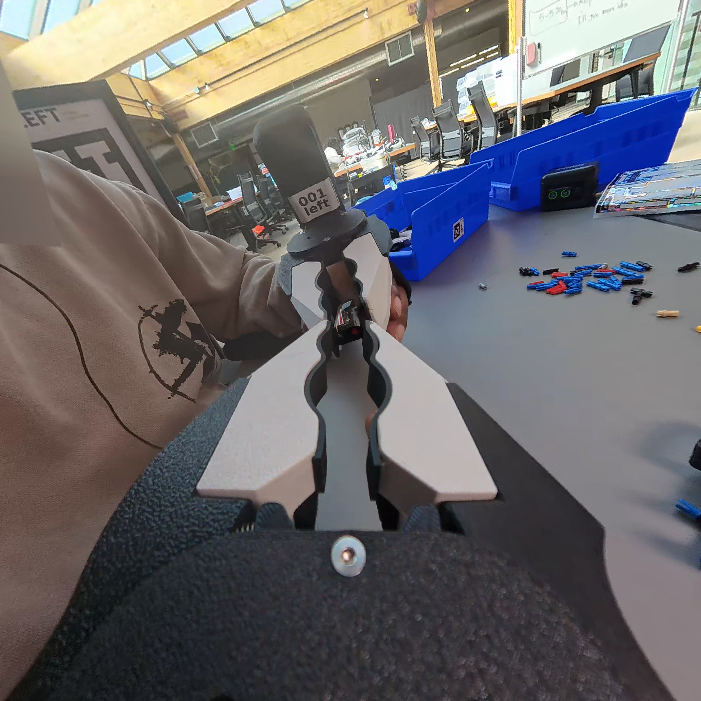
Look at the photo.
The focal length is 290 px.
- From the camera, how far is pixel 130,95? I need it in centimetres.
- roughly 497.9 cm
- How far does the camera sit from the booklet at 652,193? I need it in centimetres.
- roughly 39.8 cm
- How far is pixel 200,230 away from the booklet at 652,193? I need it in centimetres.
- roughly 382.9 cm
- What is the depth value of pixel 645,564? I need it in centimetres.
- roughly 13.5 cm
